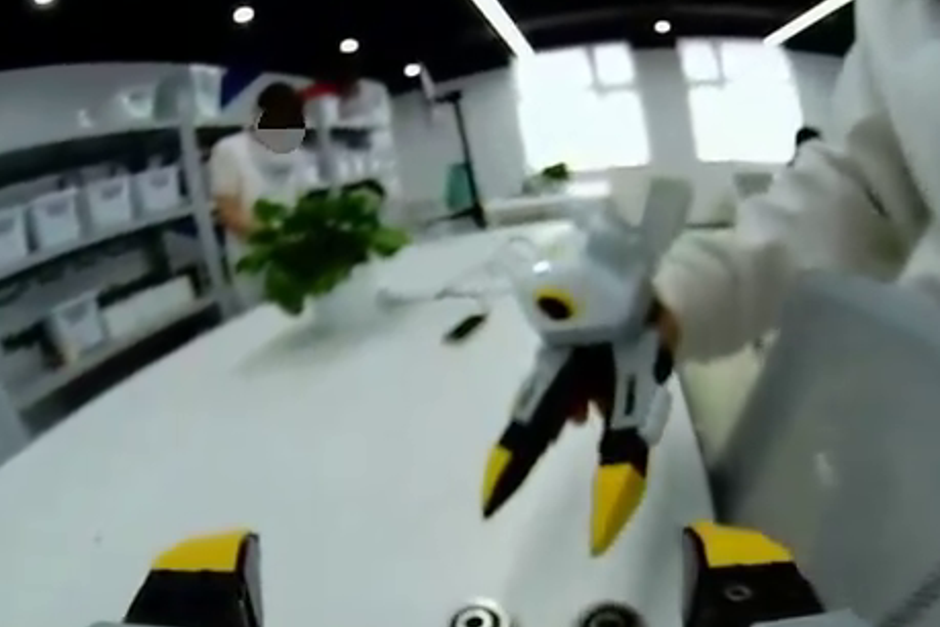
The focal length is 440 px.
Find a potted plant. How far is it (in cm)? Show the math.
Location: (312, 248)
Endpoints: (308, 302), (340, 191)
Size in the image = √((340 − 308)² + (302 − 191)²) = 116 px
Physical size ≈ 22.4 cm
Depth = focal length × physical size / size in the image = 440 × 22.4 / 116 = 85.0 cm
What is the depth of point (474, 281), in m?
1.076
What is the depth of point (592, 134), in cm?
461.1
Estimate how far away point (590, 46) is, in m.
4.277
